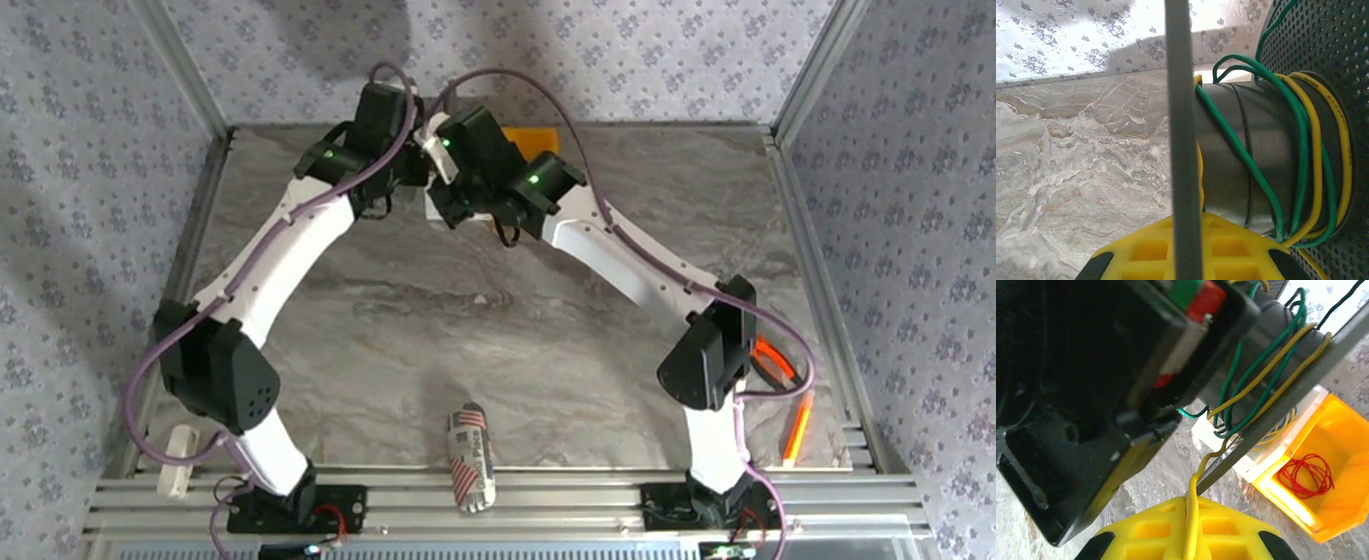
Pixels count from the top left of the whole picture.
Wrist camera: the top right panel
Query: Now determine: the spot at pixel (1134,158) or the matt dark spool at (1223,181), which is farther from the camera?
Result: The spot at pixel (1134,158)
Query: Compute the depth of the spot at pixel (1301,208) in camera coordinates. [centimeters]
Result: 8.7 centimeters
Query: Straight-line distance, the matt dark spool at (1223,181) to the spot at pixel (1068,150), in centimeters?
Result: 37.6 centimeters
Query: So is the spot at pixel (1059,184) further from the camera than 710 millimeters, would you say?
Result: No
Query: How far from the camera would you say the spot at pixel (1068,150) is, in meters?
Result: 0.393 meters
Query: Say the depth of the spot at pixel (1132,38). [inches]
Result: 15.7 inches
